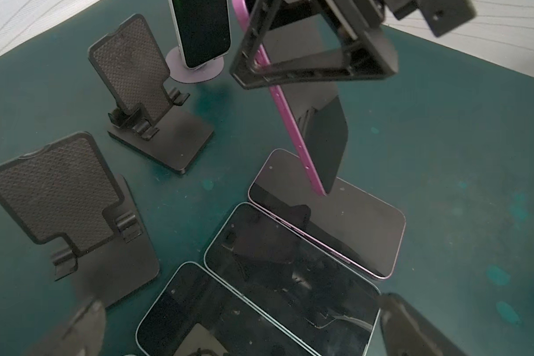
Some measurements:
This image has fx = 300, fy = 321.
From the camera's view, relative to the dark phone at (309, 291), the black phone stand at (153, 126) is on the left.
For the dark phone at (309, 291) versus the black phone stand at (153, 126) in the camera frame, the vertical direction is down.
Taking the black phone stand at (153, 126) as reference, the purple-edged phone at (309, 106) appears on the right side in the photo.
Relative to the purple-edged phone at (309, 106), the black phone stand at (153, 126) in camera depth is farther.
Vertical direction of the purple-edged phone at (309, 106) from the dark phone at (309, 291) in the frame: up
